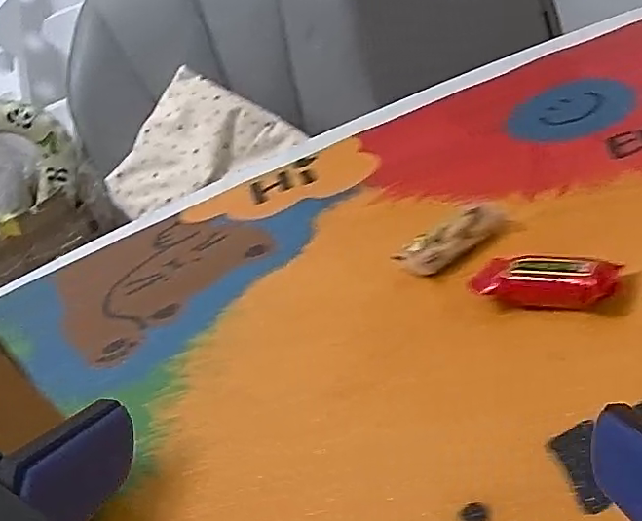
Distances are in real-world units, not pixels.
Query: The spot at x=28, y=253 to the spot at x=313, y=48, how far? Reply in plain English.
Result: 1116 mm or so.
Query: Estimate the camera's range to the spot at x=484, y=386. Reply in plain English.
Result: Depth: 312 mm.
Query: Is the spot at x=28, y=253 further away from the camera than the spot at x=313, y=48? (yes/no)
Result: Yes.
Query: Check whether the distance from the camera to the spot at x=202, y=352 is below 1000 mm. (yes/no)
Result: Yes.
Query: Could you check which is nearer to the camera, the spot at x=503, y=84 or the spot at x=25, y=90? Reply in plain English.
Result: Closer: the spot at x=503, y=84
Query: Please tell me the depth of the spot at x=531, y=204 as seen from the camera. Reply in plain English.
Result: Its depth is about 412 mm.
